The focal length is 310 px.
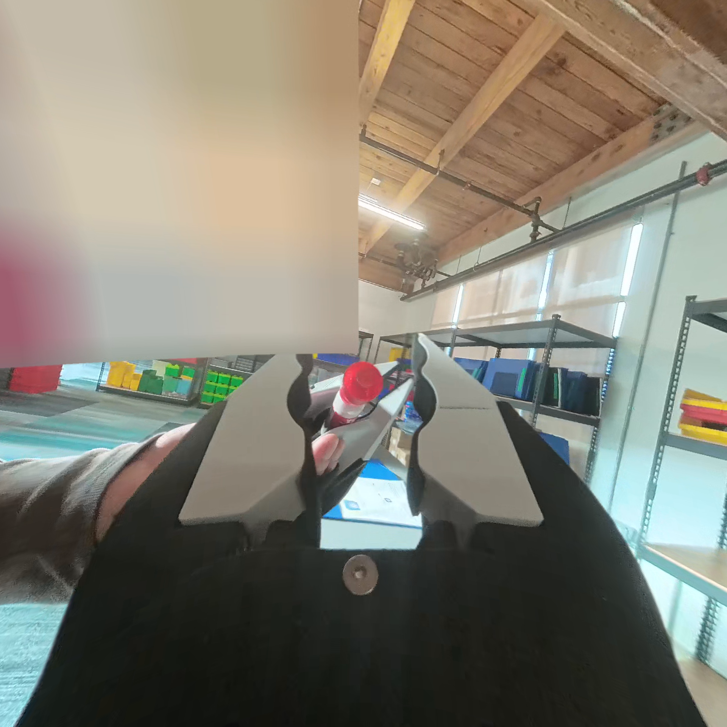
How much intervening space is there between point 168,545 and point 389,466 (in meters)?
1.394

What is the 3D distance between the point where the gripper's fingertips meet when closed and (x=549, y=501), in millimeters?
106

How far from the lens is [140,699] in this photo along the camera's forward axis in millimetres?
39

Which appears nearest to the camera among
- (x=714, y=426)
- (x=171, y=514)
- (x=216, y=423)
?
(x=171, y=514)

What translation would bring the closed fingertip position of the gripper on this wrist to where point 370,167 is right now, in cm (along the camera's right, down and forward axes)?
(7.9, -230.3, 345.2)

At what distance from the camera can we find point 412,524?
33.38 inches

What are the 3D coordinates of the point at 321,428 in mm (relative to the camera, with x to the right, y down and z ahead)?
(-30, 46, 215)

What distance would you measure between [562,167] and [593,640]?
13.013 feet

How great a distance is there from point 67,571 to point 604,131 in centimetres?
374.5

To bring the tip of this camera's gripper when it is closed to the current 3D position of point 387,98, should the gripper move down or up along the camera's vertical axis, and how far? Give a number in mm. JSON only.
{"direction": "up", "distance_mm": 2289}

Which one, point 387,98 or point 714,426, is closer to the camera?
point 714,426

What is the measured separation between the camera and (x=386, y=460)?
146.9 cm

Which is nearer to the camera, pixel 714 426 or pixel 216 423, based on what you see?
pixel 216 423

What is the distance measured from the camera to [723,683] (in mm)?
1434

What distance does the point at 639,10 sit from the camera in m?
1.319

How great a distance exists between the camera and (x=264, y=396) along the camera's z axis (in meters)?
0.095

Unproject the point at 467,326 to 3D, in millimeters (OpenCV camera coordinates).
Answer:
(1451, -521, 4259)

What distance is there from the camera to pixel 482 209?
3.915m

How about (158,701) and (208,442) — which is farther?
(208,442)

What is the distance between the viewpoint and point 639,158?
2347 mm

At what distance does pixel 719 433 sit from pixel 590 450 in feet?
3.566

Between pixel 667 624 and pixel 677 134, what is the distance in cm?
308.1

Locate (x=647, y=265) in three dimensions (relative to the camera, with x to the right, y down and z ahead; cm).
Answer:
(207.1, -71.7, 222.6)

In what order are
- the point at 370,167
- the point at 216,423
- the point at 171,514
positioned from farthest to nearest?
the point at 370,167 > the point at 216,423 > the point at 171,514

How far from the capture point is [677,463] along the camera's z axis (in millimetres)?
1813

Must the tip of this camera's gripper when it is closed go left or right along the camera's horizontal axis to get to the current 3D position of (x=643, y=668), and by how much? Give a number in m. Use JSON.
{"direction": "right", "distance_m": 0.040}
